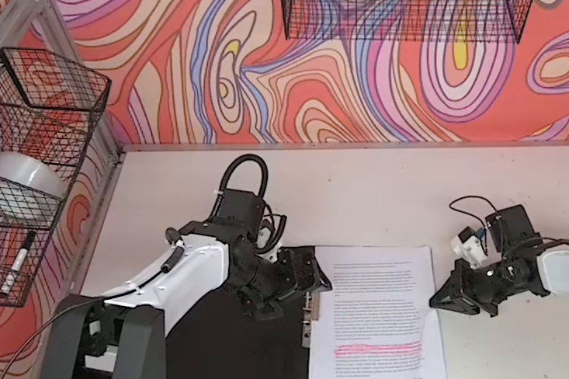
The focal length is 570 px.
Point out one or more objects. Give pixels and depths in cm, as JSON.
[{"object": "white tape roll", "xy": [15, 186], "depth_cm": 70.8}]
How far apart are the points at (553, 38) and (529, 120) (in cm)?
19.6
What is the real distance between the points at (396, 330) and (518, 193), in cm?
40.6
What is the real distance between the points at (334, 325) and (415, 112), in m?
0.510
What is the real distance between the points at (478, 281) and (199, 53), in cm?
68.0
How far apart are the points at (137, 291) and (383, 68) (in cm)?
74.8
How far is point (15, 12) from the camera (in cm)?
89.8
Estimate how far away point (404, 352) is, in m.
0.926
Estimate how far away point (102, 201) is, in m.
1.197
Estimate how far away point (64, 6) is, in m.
1.014
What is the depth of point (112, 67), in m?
1.111
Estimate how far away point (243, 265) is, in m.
0.727
